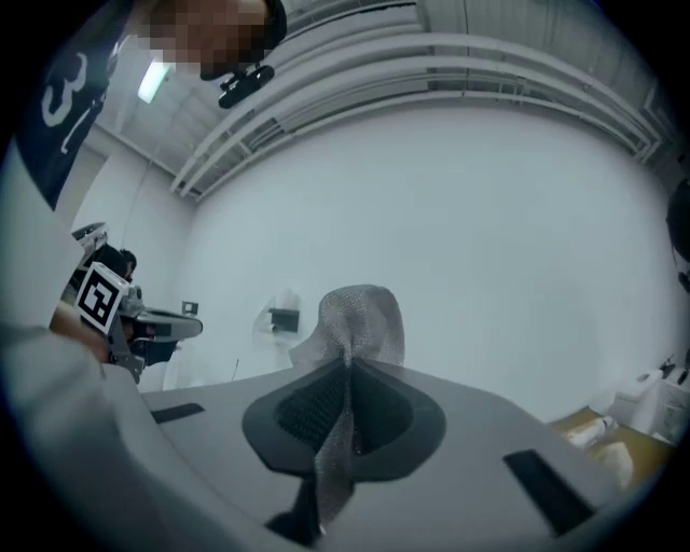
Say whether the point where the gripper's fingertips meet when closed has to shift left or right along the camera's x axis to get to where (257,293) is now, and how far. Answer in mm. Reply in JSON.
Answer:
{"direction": "left", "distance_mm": 564}

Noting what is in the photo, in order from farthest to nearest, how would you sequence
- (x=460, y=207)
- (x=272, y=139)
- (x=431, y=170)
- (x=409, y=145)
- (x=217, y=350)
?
(x=272, y=139) → (x=217, y=350) → (x=409, y=145) → (x=431, y=170) → (x=460, y=207)

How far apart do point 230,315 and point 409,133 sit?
180.7cm

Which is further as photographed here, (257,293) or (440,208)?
(257,293)

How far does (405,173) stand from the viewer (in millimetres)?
802

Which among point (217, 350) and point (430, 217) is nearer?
point (430, 217)

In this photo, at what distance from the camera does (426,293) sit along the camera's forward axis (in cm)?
61.1

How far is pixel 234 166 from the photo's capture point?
1672 mm

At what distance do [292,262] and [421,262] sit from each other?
67.4 centimetres

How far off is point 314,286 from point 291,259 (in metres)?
0.241

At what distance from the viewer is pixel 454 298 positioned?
1.856 feet

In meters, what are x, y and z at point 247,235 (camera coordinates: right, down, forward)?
(-0.800, -0.324, 1.168)

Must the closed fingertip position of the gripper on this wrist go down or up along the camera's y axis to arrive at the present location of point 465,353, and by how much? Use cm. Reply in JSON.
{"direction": "down", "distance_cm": 23.2}

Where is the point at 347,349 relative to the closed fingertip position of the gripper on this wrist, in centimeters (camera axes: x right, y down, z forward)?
(0.7, -0.2, 0.1)

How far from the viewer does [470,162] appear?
2.216 feet

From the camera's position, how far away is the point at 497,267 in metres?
0.523

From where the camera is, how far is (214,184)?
5.932 ft

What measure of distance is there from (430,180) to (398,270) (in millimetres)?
529

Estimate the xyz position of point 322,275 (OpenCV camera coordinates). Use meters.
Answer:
(-0.124, -0.003, 0.809)

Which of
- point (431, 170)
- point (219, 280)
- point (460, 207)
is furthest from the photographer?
point (219, 280)

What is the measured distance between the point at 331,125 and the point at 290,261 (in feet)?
4.446

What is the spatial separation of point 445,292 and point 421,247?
0.716 feet

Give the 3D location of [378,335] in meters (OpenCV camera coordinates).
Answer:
(0.024, 0.045, 0.118)

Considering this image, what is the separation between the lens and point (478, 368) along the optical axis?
0.460 m

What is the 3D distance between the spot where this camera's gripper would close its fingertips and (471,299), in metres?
0.649

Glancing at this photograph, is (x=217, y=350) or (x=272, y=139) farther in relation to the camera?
(x=272, y=139)

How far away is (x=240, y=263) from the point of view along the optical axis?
1107 millimetres
